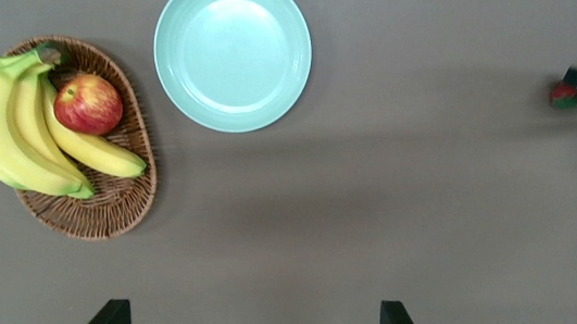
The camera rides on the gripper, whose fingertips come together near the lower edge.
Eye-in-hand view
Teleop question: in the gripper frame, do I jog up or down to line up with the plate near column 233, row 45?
up

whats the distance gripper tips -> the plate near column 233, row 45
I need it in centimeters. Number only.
42.9

